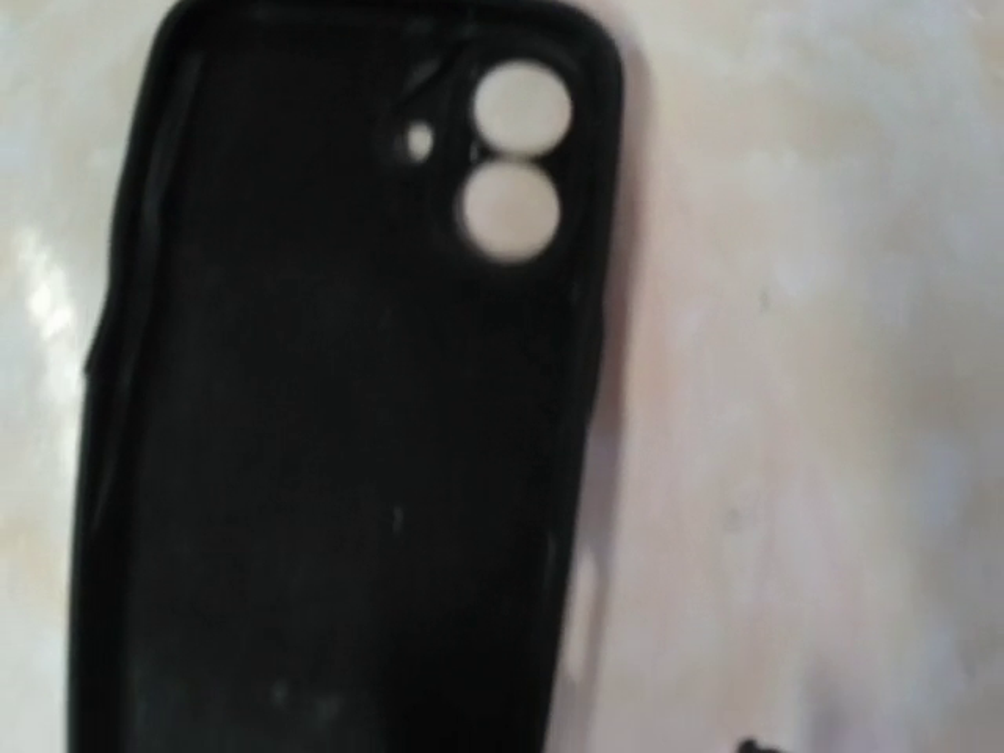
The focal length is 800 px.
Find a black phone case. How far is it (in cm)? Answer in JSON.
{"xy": [339, 403], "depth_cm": 12.3}
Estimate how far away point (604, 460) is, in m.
0.125
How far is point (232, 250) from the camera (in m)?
0.123
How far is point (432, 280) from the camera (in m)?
0.124
